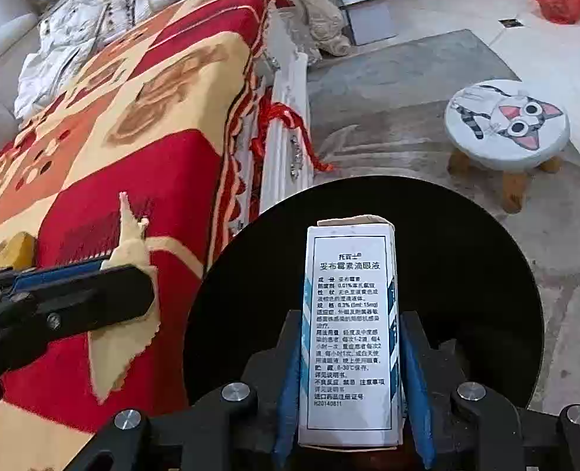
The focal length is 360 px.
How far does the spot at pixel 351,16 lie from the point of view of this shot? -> about 1.204 m
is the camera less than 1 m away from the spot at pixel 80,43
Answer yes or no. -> no
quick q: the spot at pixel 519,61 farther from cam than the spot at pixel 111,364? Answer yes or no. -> yes
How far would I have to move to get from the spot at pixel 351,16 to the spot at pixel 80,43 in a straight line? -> about 1.395 m
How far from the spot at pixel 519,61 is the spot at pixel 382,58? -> about 0.491 m
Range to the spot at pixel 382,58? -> about 1.173 m
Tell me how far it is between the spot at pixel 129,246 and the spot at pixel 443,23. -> about 1.540 m
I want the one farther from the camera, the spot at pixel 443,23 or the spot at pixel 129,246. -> the spot at pixel 443,23
